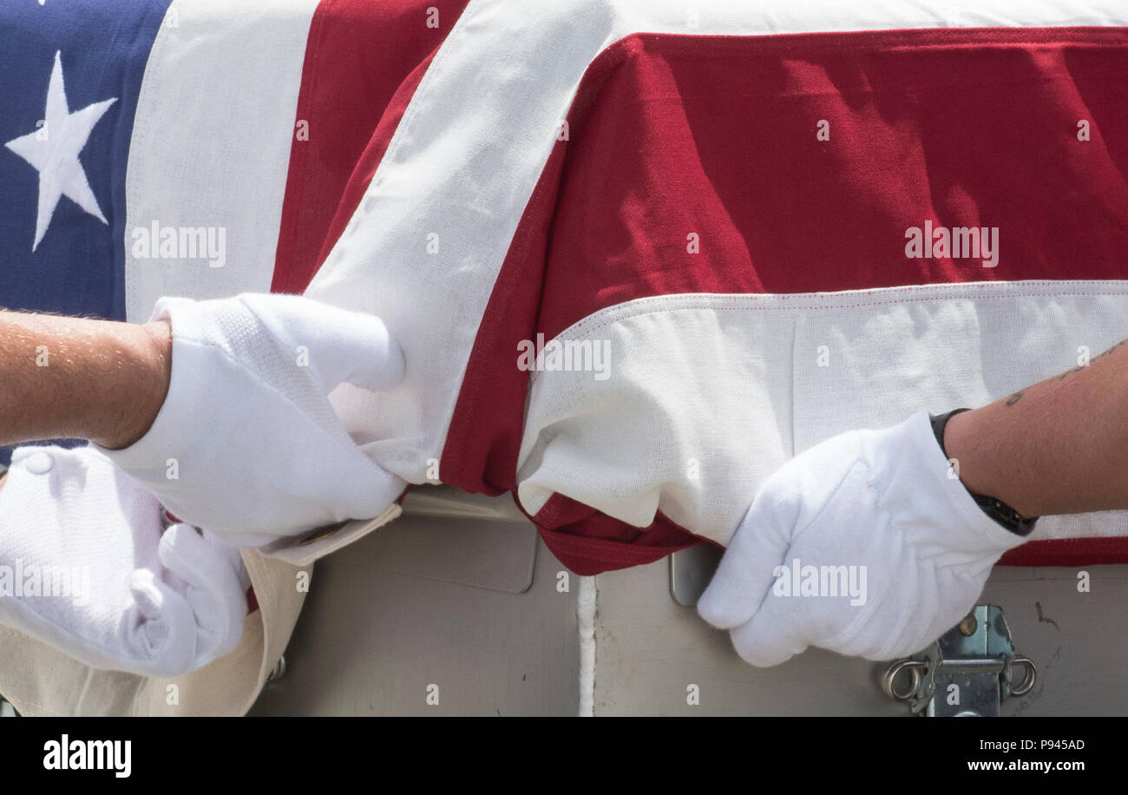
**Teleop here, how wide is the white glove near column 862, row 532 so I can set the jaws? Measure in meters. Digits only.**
0.105

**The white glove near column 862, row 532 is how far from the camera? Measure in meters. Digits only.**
0.816

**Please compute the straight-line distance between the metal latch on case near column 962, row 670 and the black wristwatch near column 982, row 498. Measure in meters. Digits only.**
0.110

